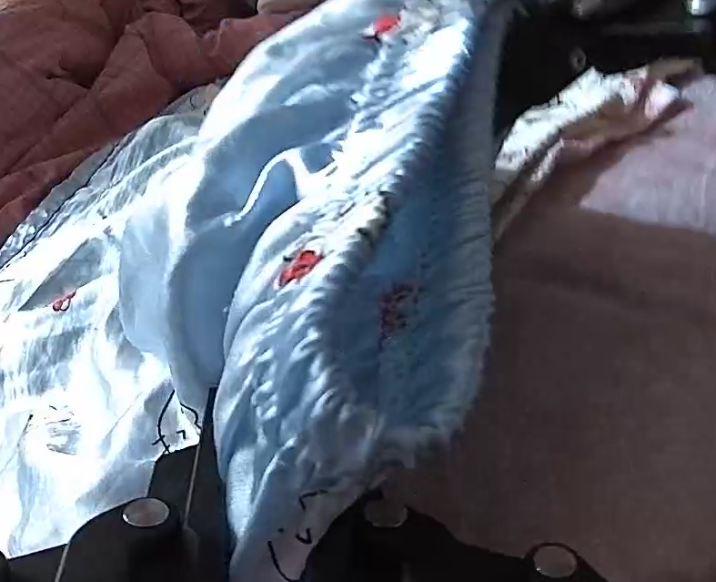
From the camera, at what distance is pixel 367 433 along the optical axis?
7.4cm

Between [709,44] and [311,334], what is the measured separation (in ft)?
0.315

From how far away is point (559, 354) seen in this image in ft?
0.518

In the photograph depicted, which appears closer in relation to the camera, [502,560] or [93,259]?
[502,560]

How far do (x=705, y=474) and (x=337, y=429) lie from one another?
0.103 metres

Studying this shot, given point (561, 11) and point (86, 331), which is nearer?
point (561, 11)

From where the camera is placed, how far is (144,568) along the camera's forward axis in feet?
0.225

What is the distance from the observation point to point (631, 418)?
134 mm

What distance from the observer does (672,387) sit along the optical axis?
0.448 ft

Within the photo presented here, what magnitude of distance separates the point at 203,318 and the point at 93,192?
0.335 meters

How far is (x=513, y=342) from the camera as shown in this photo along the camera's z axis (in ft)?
0.550

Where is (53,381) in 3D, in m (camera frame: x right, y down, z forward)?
(-0.117, 0.037, 0.193)

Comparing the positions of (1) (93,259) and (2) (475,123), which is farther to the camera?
(1) (93,259)

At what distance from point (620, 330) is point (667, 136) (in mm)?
131

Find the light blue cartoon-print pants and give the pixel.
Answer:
(257, 236)

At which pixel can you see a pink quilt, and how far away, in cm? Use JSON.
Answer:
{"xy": [3, 90], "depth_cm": 40.1}

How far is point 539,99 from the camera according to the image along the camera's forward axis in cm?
11.4

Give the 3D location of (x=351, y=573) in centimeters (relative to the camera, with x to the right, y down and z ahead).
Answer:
(0.1, 4.2, 7.6)

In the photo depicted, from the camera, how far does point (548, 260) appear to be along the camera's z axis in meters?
0.190
